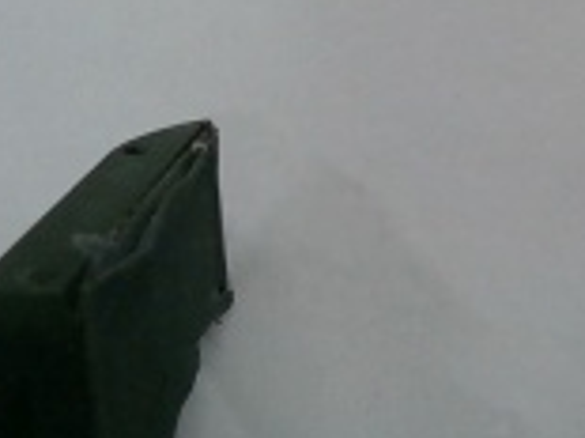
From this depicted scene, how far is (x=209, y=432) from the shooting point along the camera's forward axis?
105 millimetres

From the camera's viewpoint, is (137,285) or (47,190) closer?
(137,285)

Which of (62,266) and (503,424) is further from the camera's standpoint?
(503,424)

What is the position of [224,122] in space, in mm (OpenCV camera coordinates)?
(-9, -14, 121)

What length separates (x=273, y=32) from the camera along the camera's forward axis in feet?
0.41

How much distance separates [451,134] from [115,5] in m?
0.06

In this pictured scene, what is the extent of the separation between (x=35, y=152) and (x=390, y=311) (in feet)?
0.18

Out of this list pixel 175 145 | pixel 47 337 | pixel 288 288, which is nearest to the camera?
pixel 47 337

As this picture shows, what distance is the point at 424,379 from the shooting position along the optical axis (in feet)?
0.34

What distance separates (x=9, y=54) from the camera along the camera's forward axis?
0.13 metres

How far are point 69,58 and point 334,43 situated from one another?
40mm

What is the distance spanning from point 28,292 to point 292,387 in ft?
0.15

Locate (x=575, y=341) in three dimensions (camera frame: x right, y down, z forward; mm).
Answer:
(36, 16, 100)

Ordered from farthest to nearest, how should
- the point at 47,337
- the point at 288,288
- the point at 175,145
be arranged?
the point at 288,288, the point at 175,145, the point at 47,337

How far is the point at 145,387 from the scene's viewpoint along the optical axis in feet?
0.25

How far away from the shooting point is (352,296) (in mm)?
108

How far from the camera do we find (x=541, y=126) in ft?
0.37

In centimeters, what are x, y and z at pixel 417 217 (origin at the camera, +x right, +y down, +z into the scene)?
(1.7, 0.0, 11.1)

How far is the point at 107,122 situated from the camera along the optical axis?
0.407 ft

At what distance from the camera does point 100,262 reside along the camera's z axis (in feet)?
0.23

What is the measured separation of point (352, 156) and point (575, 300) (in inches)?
1.42

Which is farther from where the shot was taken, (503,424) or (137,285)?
(503,424)

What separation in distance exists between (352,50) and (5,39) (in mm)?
54
